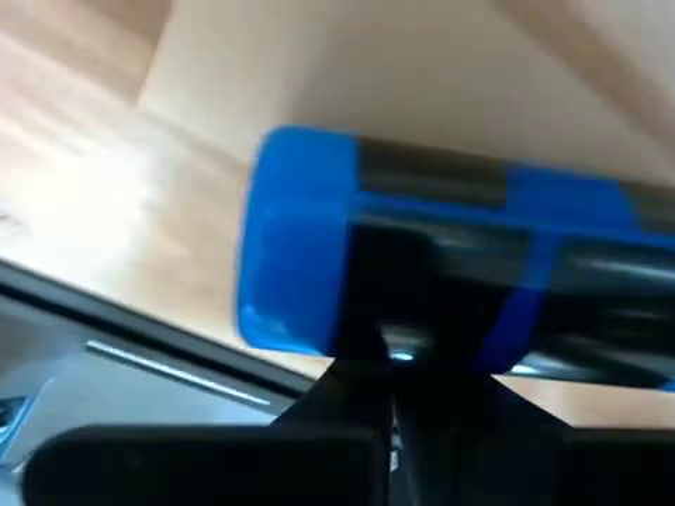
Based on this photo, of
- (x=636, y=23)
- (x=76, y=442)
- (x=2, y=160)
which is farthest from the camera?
(x=2, y=160)

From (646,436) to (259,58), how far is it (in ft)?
0.213

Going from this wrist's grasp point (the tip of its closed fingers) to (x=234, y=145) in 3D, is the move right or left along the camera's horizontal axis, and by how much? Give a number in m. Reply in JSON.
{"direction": "left", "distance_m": 0.031}

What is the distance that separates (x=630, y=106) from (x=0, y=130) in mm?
105

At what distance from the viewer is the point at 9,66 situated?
0.236 ft

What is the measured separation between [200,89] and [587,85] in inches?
2.34

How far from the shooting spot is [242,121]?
76 mm

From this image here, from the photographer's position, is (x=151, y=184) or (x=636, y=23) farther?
(x=151, y=184)

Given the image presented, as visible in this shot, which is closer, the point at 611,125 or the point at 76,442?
the point at 76,442

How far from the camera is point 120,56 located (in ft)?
0.228

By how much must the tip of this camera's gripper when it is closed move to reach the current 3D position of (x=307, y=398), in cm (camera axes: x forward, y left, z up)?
(-4.3, 1.8, -0.2)

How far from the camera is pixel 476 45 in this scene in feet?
0.213

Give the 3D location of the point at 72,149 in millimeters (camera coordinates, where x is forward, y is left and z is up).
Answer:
(83, 47, 18)

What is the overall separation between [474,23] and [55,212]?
0.086 m

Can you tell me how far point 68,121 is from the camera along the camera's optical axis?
0.257 ft

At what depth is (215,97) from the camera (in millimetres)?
72

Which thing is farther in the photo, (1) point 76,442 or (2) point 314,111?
(2) point 314,111

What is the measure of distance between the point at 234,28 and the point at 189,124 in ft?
0.061

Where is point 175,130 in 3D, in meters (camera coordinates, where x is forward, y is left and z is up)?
(0.079, 0.028, 0.021)

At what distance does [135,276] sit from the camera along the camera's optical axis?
107 millimetres

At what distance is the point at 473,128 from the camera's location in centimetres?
7.5

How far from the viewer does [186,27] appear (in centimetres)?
6.5

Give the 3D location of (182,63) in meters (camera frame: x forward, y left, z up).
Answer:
(0.069, 0.023, 0.028)

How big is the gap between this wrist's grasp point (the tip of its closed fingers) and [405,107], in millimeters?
55

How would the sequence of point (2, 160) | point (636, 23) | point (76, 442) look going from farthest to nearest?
point (2, 160) → point (636, 23) → point (76, 442)
